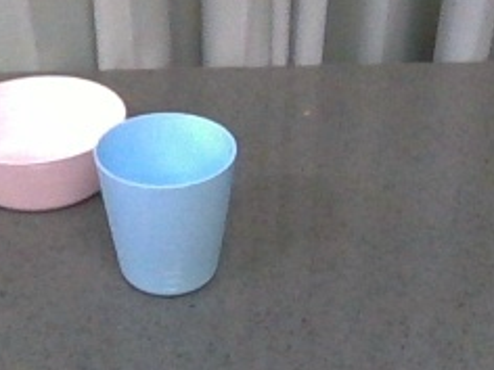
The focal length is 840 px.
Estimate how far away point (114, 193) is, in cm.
43.6
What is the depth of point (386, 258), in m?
0.500
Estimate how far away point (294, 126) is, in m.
0.641
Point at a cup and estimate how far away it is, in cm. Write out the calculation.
Pixel: (166, 164)
Edge pixels: (165, 113), (165, 295)
Apparent span = 295 - 113 = 182 px
Real span ~ 10.4 cm
Depth = focal length * real span / apparent span = 840 * 10.4 / 182 = 48.0 cm
